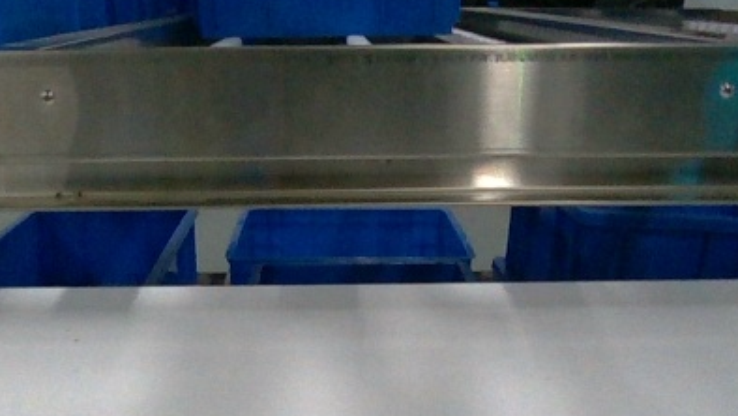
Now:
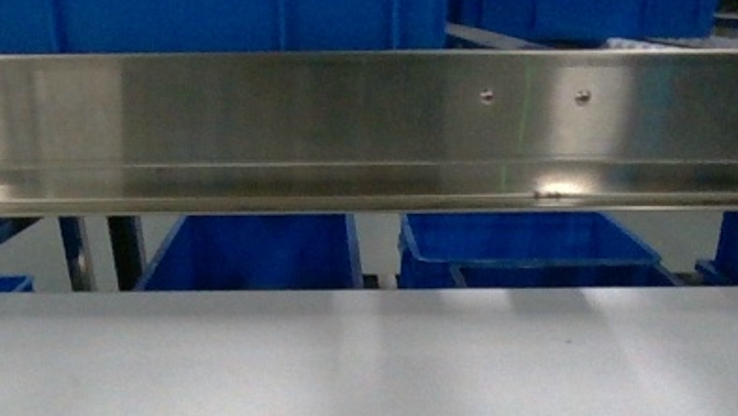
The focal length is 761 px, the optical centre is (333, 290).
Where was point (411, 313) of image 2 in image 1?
[69, 308]
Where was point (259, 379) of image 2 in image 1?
out of view
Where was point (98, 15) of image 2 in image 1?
out of view
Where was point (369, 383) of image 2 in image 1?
out of view
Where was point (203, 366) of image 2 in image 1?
out of view
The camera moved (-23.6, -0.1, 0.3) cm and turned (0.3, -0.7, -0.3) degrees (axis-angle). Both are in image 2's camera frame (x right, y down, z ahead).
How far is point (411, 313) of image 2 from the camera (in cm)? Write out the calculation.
Same point in image 1: (69, 308)
Lens distortion: small
Without the rotation = (69, 308) rotated by (-0.3, 0.7, 0.3) degrees = (79, 311)
Disparity in x = 79 - 411 = -332 px
Pixels from centre = 79 - 333 = -254 px
Depth = (focal length * move right - pixels from centre * move ahead) / disparity = (761 * (-23.6) - (-254) * 0.3) / (-332) = (-17959.6 - (-76.2)) / (-332) = -17883.4 / (-332) = 53.9 cm
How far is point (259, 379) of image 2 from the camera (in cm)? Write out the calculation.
Same point in image 1: out of view, so can't triangulate
Depth: about 47.1 cm
